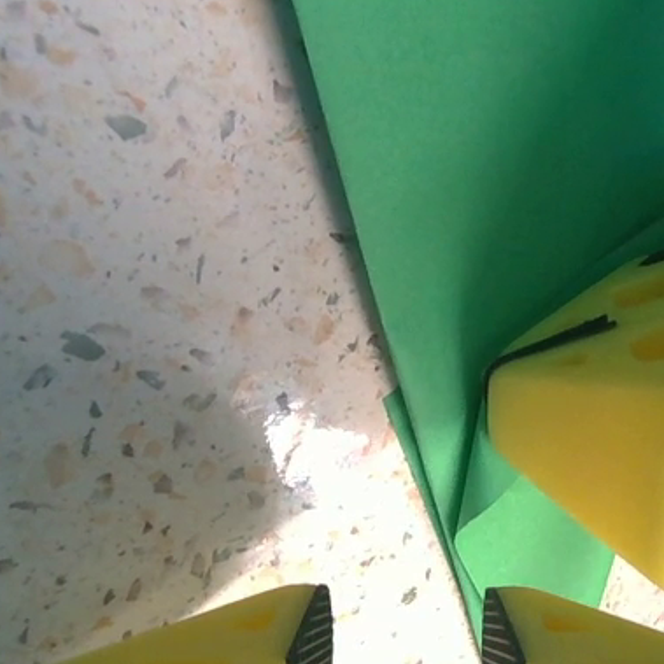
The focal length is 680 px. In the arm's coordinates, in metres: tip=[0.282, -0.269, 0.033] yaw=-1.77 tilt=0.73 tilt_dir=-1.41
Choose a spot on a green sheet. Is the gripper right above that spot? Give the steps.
Green sheet: pixel (528, 142)
Spot straight below the gripper: (318, 555)
Gap right in the image: about 0.042 m
Gap up in the image: about 0.066 m
Image right, in the arm's axes = (cos(yaw), sin(yaw)) = (cos(-1.77), sin(-1.77)) = (-0.198, -0.980)
Image up, in the arm's axes = (-sin(yaw), cos(yaw)) = (0.980, -0.198)
Move = gap right * image right + gap up * image up = 0.042 * (-0.198, -0.980) + 0.066 * (0.980, -0.198) = (0.056, -0.054) m
Goal = tip + move = (0.282, -0.269) + (0.056, -0.054) = (0.338, -0.323) m
Length of the move = sqrt(0.056^2 + (-0.054)^2) = 0.078 m
Lined up (within 0.02 m)? 0.078 >= 0.02, so no
